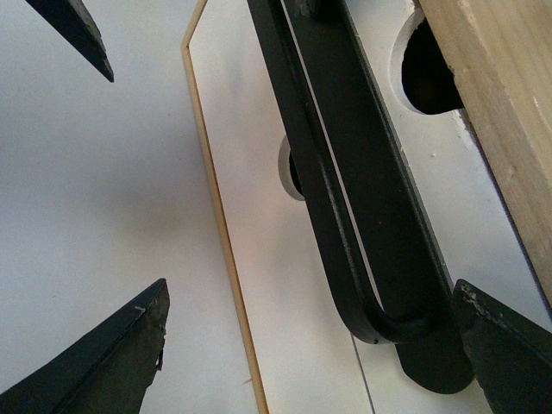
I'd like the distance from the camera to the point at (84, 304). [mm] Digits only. 208
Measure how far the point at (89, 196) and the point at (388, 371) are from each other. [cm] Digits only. 20.9
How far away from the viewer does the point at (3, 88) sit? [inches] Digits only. 9.0
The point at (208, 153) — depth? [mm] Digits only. 278
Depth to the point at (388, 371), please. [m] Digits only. 0.139
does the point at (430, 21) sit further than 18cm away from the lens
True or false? false
